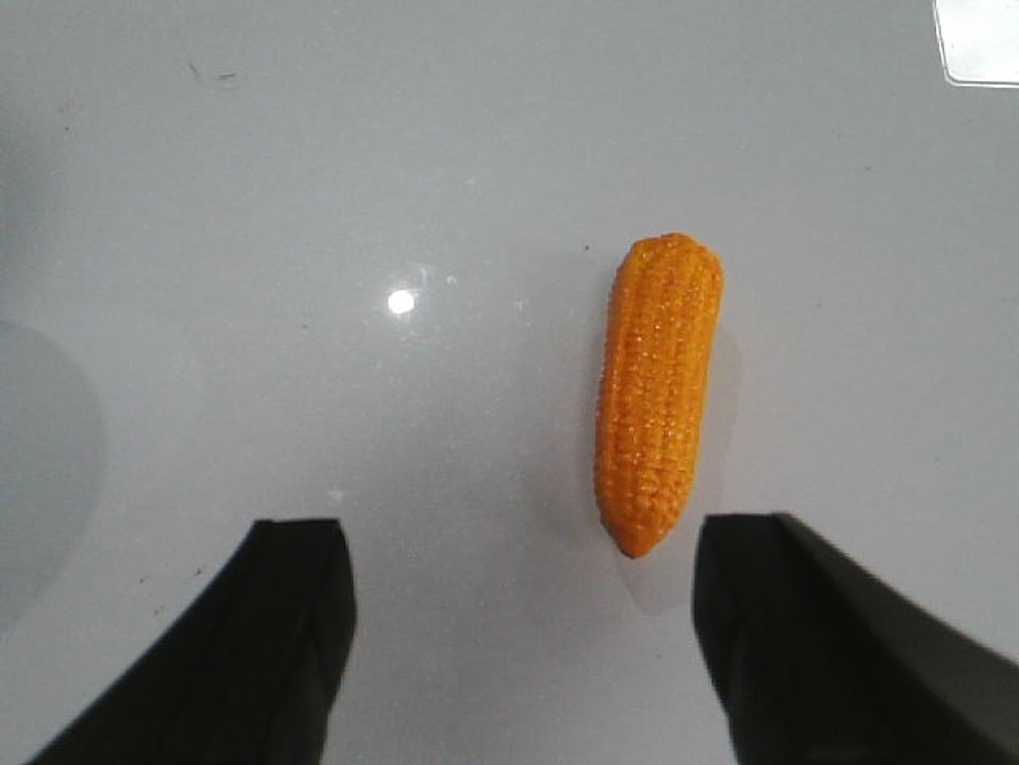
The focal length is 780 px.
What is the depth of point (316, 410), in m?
0.35
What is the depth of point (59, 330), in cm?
38.0
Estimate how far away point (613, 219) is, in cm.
38.6
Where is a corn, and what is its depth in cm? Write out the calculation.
Position in the image: (656, 389)
Edges: (628, 555), (675, 234)
Apparent span = sqrt((675 - 628)^2 + (555 - 234)^2) = 324 px
Physical span: about 13.4 cm
Depth = focal length * physical span / apparent span = 780 * 13.4 / 324 = 32.3 cm
